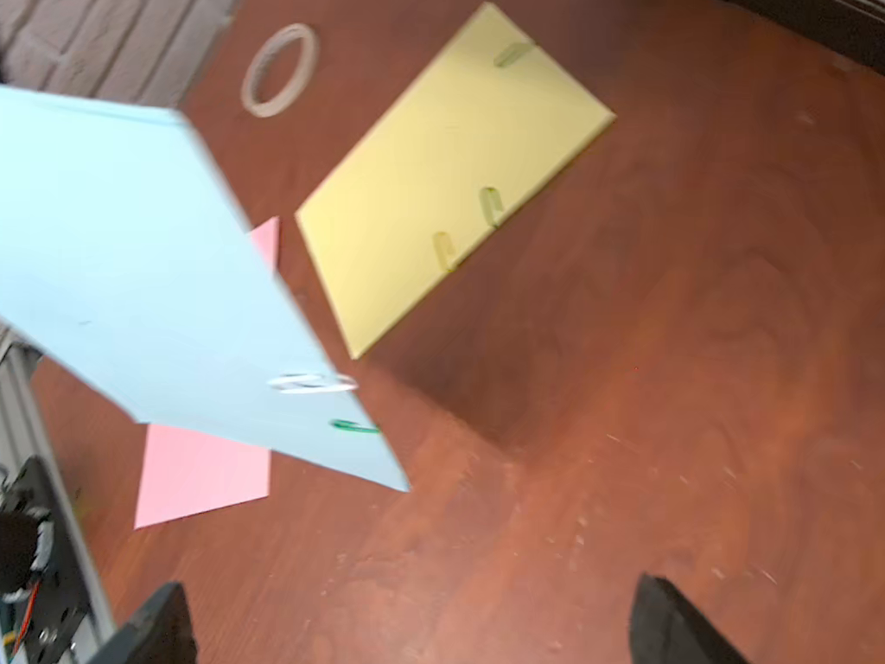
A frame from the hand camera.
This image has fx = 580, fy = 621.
Which is horizontally closer to the left edge of the image, the yellow document near 493,118 or the pink document near 200,475?
the pink document

Would the pink document near 200,475 appear on the left or right if this photo were shown unmirrored?
left

From the camera's view, if the gripper moved a little leftward, would the space between it and the yellow document near 493,118 get larger or smaller?
larger

